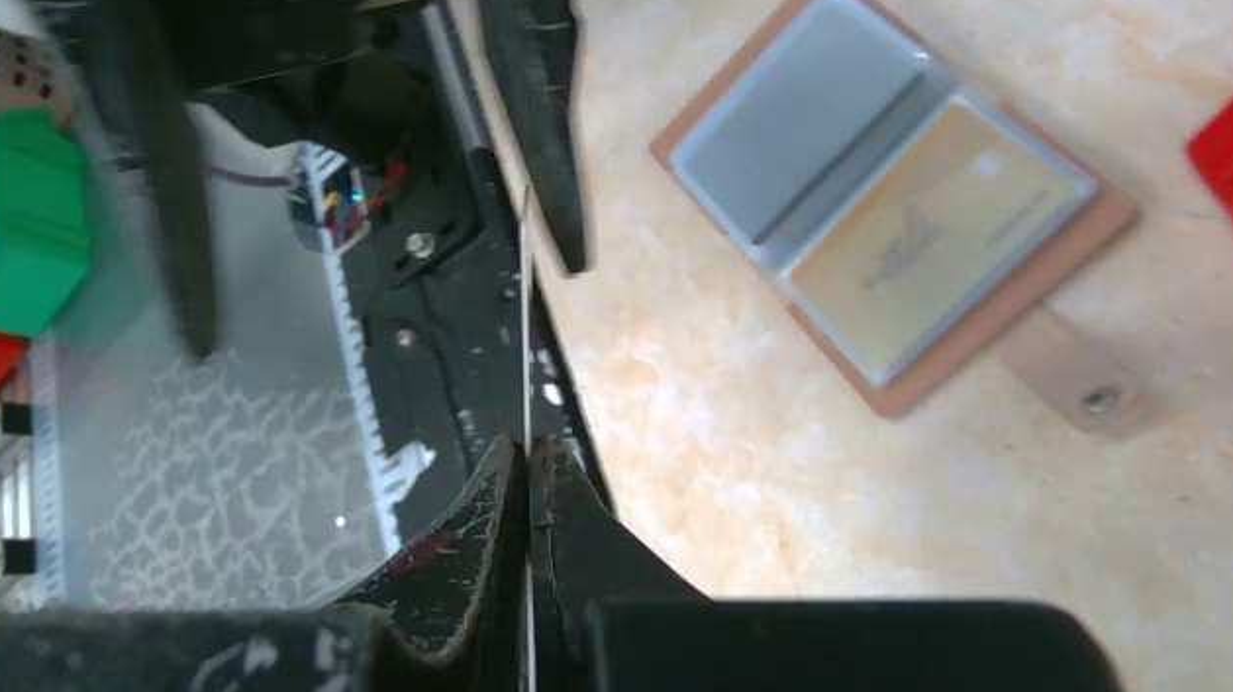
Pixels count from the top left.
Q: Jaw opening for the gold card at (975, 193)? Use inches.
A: Best guess: 2.3 in.
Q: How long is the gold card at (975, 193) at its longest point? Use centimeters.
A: I'd say 9.4 cm.
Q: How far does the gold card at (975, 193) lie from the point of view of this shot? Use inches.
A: 11.3 in, roughly.
